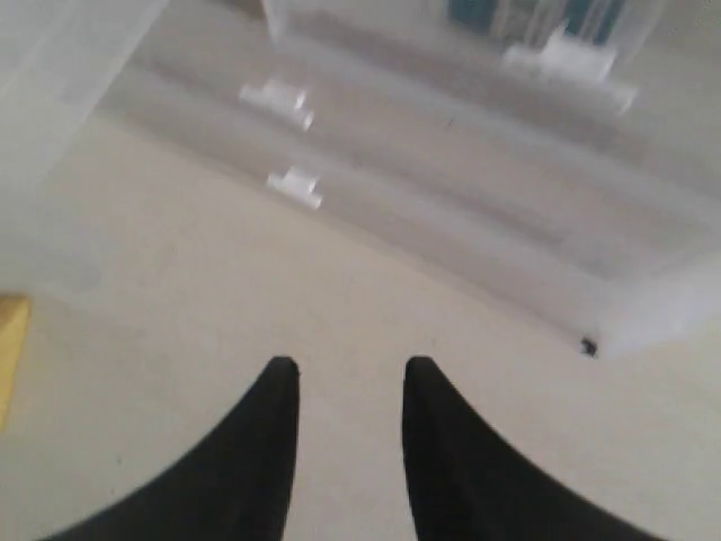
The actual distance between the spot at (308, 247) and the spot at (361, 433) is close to 10 centimeters.
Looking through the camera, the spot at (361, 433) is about 27 centimeters away.
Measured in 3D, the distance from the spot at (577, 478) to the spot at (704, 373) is 9 centimeters.
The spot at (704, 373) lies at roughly 28 centimeters from the camera.
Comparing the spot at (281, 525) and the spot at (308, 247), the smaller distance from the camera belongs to the spot at (281, 525).
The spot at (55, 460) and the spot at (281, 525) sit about 22 centimeters from each other.
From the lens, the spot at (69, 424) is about 27 centimeters away.
